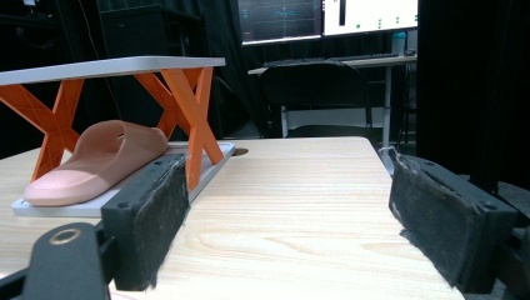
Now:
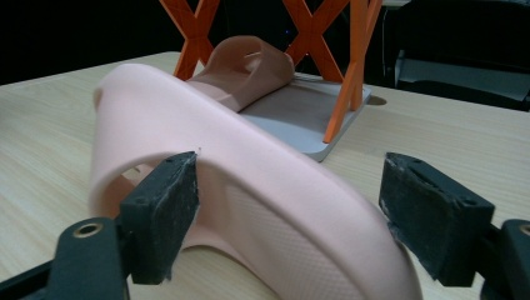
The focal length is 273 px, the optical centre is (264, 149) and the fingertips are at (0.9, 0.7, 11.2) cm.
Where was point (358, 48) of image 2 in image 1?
[192, 115]
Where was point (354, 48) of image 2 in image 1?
[189, 116]
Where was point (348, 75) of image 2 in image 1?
[191, 137]
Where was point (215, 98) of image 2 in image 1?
[74, 182]
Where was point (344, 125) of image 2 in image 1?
[204, 177]
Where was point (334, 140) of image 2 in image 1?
[194, 192]
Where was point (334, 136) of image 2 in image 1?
[193, 188]
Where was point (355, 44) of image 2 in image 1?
[189, 113]
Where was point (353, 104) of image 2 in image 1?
[212, 158]
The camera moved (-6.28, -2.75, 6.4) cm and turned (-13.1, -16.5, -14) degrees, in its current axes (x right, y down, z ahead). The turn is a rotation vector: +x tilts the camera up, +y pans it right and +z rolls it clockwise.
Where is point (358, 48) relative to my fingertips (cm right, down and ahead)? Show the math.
In image 1: (192, 115)
Lens distortion: small
Corrected for the turn = (192, 115) rotated by (13.1, 16.5, 14) degrees = (288, 43)
Shift in x = 288 - 358 = -70 px
Pixels from centre = 288 - 264 = 24 px
Depth = (focal length * move right - pixels from centre * move ahead) / shift = (273 * (-6.28) - 24 * 6.4) / (-70) = (-1714.44 - 153.6) / (-70) = -1868.04 / (-70) = 26.7 cm
Right of the camera: about 9.2 cm
Down from the camera: about -10.0 cm
Offset = (right, down, depth) - fingertips = (9.2, -10.0, 26.7) - (0.9, 0.7, 11.2) = (8.3, -10.7, 15.5) cm
Between the fingers? no
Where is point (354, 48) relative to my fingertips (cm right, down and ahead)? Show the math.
In image 1: (189, 116)
Lens distortion: small
Corrected for the turn = (189, 116) rotated by (13.1, 16.5, 14) degrees = (285, 44)
Shift in x = 285 - 354 = -69 px
Pixels from centre = 285 - 264 = 21 px
Depth = (focal length * move right - pixels from centre * move ahead) / shift = (273 * (-6.28) - 21 * 6.4) / (-69) = (-1714.44 - 134.4) / (-69) = -1848.84 / (-69) = 26.8 cm
Right of the camera: about 8.9 cm
Down from the camera: about -10.0 cm
Offset = (right, down, depth) - fingertips = (8.9, -10.0, 26.8) - (0.9, 0.7, 11.2) = (8.0, -10.7, 15.6) cm
Between the fingers? no
